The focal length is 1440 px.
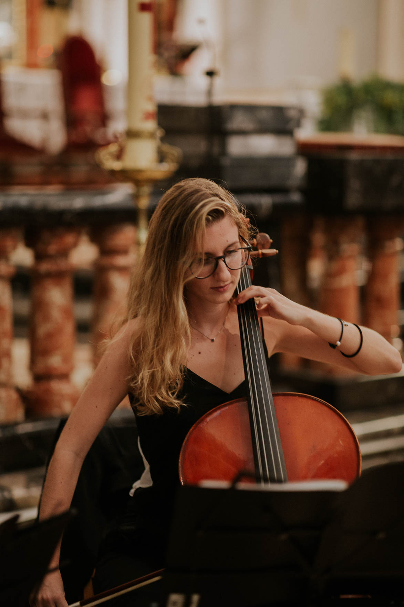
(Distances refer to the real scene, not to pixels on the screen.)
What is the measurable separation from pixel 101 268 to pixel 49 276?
0.28 metres

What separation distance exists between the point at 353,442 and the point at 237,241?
48cm

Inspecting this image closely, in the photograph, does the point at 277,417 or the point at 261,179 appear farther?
the point at 261,179

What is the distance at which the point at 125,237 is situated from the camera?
5570 millimetres

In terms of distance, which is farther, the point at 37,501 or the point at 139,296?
the point at 37,501

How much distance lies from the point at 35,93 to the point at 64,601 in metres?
10.7

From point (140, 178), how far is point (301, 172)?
88.2 inches

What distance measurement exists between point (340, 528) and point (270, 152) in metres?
4.19

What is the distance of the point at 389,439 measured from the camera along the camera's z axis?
6719mm

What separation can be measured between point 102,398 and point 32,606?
20.6 inches

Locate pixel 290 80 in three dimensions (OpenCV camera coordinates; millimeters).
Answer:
(1299, -3280, 21141)

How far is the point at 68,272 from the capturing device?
17.8 feet

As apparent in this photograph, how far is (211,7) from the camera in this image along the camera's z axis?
18484 millimetres

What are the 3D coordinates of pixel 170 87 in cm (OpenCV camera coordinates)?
(-24, -166, 1101)

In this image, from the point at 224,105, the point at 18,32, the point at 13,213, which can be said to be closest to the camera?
the point at 13,213

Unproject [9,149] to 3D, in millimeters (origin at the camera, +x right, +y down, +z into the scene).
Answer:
(-1555, -1243, 11570)

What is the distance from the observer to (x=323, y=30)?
21.2 meters

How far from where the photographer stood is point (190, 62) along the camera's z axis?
1639 centimetres

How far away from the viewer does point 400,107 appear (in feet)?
55.5

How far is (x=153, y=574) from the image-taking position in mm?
2797

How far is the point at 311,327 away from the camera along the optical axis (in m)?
3.20

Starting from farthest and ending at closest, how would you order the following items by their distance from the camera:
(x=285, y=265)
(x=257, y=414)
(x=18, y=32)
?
1. (x=18, y=32)
2. (x=285, y=265)
3. (x=257, y=414)

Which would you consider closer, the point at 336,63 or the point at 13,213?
the point at 13,213
